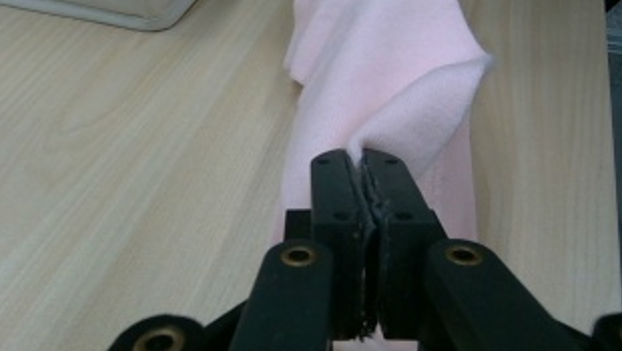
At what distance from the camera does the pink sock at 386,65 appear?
About 14.3 cm
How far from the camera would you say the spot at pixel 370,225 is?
About 8.5 cm
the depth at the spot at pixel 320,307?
About 6.0 cm
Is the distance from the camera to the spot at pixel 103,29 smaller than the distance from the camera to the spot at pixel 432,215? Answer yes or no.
No
